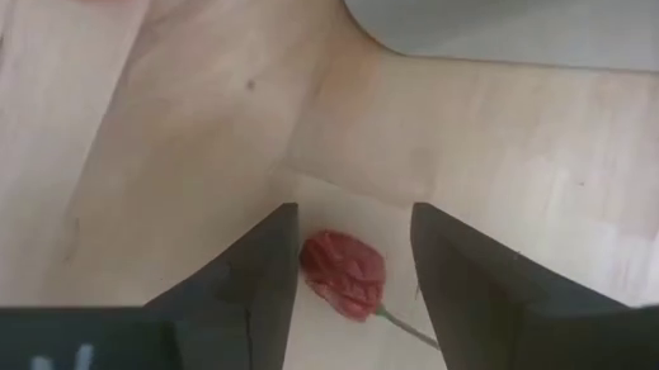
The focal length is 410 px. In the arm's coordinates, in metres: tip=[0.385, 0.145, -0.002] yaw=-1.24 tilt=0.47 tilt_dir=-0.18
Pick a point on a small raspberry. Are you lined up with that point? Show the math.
Small raspberry: at (344, 273)
Spot straight below the gripper: (350, 211)
Error right in the picture: about -0.003 m
Error up in the picture: about -0.016 m
Picture right, in the arm's axes = (cos(yaw), sin(yaw)) = (cos(-1.24), sin(-1.24)) = (0.325, -0.946)
Picture up, in the arm's axes = (-sin(yaw), cos(yaw)) = (0.946, 0.325)
Move = error right * picture right + error up * picture up = -0.003 * (0.325, -0.946) + (-0.016) * (0.946, 0.325) = (-0.016, -0.002) m
Target = tip + move = (0.385, 0.145) + (-0.016, -0.002) = (0.369, 0.143) m
Distance to move = sqrt((-0.016)^2 + (-0.002)^2) = 0.016 m
Lined up (within 0.02 m)? 0.016 < 0.02, so yes
